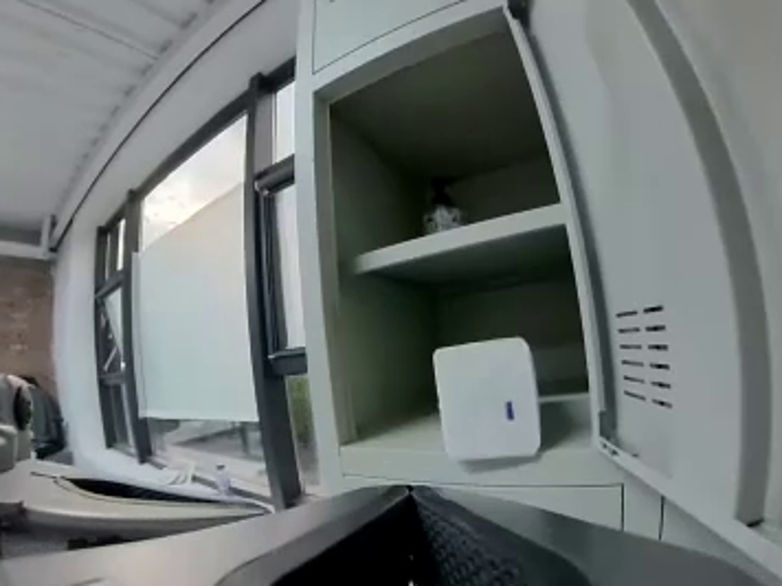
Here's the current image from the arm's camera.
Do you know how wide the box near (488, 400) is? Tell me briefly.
7.6 centimetres, roughly.
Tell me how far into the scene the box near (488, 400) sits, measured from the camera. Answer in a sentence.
It's roughly 24.5 centimetres from the lens.
